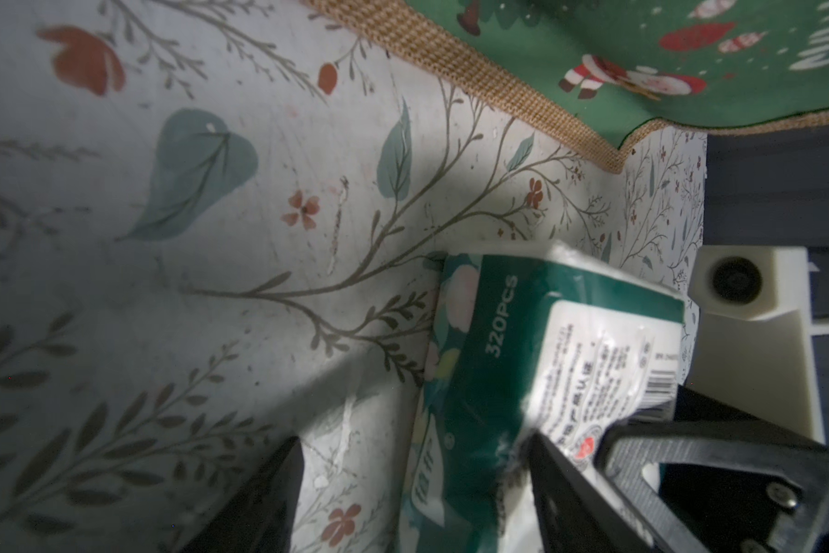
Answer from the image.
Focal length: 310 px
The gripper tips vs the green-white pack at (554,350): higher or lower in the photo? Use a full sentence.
In the photo, the gripper tips appear lower than the green-white pack at (554,350).
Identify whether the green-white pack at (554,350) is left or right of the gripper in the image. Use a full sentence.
In this image, the green-white pack at (554,350) sits on the gripper's right.
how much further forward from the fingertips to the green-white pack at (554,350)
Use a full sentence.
Along the gripper's pointing direction, the green-white pack at (554,350) lies ahead of the fingertips by 0.9 centimetres.
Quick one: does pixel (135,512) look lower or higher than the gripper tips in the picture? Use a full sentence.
In the picture, pixel (135,512) appears lower than the gripper tips.
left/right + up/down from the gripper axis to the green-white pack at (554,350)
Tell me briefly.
It's 4.0 centimetres to the right and 3.0 centimetres up.
